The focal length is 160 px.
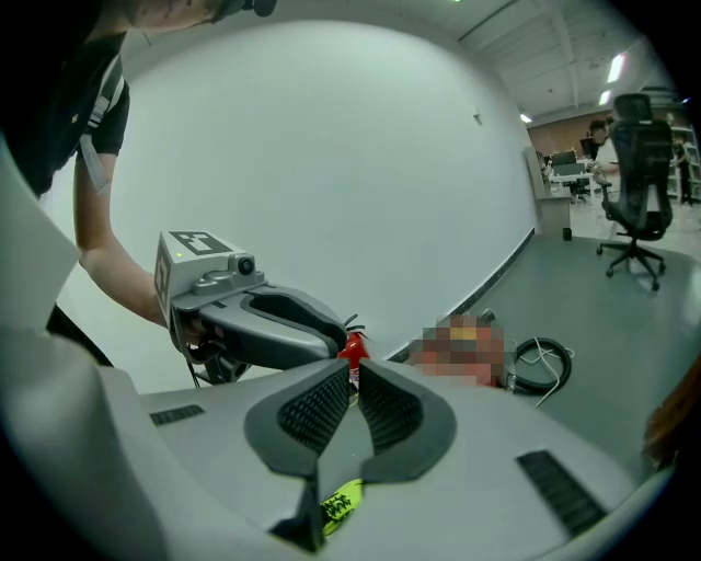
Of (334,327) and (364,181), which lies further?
(364,181)

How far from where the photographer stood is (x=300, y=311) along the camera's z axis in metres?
0.14

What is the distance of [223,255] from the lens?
129 millimetres

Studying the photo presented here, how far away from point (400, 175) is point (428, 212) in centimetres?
22.9

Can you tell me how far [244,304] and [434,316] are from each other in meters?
0.98

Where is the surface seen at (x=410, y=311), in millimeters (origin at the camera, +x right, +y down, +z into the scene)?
(309, 173, 812)

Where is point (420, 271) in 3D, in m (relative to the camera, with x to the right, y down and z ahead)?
(0.349, -0.036, 0.786)

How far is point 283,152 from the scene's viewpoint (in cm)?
50.5

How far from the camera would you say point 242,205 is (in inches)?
19.71

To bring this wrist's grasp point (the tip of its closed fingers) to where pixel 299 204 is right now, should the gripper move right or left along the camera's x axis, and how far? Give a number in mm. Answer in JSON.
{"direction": "left", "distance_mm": 182}

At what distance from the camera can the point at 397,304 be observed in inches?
30.48

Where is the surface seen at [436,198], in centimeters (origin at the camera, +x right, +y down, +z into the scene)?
(44.7, -41.4, 74.8)

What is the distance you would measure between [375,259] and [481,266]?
2.816 feet

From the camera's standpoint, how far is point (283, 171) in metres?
0.52

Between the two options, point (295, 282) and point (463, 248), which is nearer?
point (295, 282)

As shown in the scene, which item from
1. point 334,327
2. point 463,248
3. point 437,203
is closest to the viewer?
point 334,327

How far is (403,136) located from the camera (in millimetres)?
635

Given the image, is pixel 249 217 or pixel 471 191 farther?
pixel 471 191

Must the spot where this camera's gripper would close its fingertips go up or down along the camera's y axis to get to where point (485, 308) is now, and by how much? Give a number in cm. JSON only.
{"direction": "down", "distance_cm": 15.1}

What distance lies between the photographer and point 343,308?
689 mm

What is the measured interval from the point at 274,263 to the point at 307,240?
150mm

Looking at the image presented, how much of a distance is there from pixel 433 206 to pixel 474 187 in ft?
1.50

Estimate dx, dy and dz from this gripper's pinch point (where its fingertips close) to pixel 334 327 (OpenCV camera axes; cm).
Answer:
(-0.5, -1.7, 1.0)

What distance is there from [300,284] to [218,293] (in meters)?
0.51

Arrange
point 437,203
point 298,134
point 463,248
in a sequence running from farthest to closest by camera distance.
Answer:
point 463,248
point 437,203
point 298,134

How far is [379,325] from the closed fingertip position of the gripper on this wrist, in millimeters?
697

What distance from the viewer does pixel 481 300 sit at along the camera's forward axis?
3.271ft
